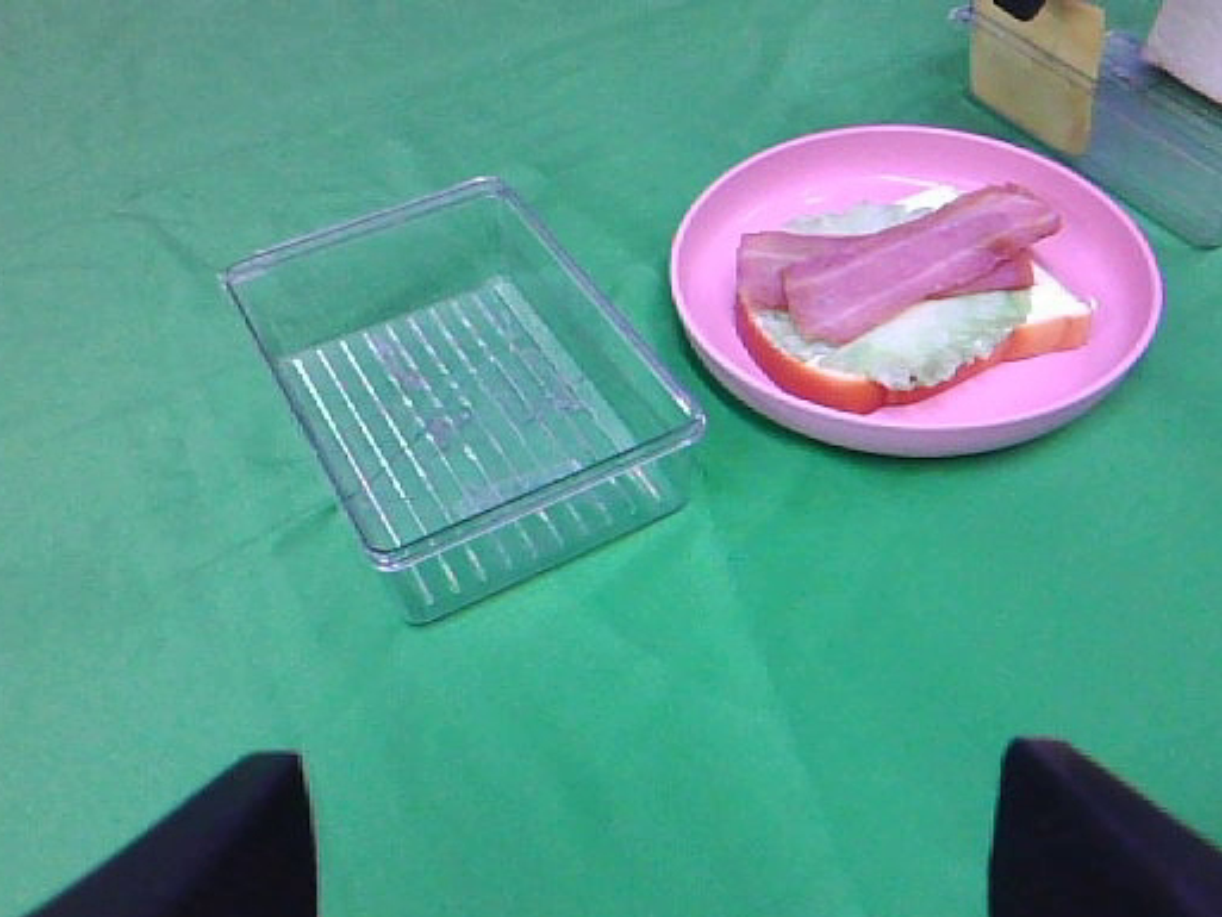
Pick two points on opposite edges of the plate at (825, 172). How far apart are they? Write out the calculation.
Real size ≈ 20.7 cm
Edge pixels: (673, 266), (1159, 315)
Size in the image = √((1159 − 673)² + (315 − 266)²) = 488 px
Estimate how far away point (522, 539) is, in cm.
43.3
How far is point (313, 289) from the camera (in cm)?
52.5
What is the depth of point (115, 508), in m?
0.481
